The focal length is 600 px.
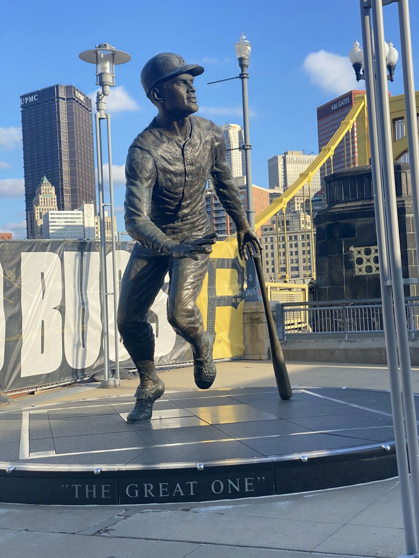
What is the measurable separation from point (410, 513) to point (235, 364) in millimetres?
9518

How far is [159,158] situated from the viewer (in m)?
4.87

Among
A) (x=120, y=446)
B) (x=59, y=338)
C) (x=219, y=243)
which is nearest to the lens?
(x=120, y=446)

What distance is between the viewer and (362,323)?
48.5 feet

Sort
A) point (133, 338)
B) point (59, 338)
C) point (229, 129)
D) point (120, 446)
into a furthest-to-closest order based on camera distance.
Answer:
1. point (229, 129)
2. point (59, 338)
3. point (133, 338)
4. point (120, 446)

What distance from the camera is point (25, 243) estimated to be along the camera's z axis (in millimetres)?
9047

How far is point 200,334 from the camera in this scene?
4.96 metres

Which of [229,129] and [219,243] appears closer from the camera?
[219,243]

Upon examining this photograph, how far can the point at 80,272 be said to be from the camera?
388 inches

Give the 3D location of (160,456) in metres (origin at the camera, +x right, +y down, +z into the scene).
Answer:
(-0.32, 1.15, 3.93)

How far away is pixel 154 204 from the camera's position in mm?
5102

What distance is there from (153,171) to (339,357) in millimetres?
7829

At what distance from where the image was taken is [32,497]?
148 inches

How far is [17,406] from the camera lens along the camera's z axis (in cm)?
792

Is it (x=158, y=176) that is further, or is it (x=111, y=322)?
(x=111, y=322)

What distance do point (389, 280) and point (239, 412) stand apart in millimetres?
3186

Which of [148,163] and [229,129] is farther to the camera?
[229,129]

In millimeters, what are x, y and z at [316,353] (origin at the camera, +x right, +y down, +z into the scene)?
(2117, 1481, 11977)

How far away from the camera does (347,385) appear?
8812 mm

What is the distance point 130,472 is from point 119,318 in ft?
5.80

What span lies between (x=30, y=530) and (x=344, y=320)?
9.28 meters

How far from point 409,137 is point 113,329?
8600 millimetres

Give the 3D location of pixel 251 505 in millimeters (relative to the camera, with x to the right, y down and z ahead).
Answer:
(240, 1309, 3477)
